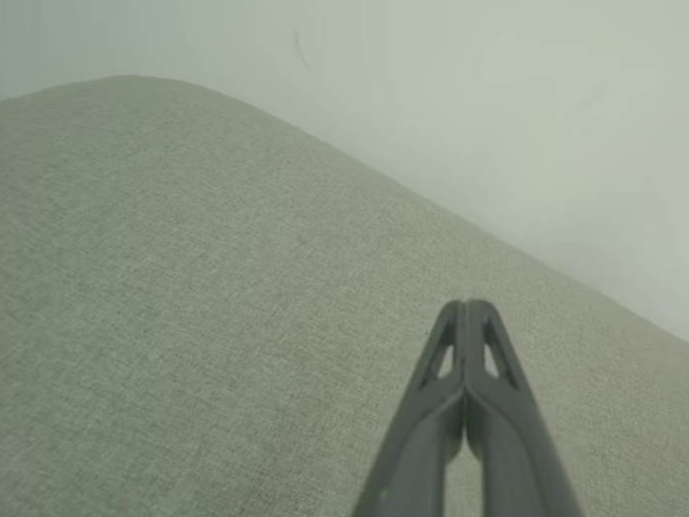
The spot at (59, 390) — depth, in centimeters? 19.6
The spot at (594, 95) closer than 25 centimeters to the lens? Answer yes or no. no
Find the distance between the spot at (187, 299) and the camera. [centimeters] 24.3
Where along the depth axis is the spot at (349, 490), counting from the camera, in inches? 7.6
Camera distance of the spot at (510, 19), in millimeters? 463
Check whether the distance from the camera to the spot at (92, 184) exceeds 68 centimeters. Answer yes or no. no
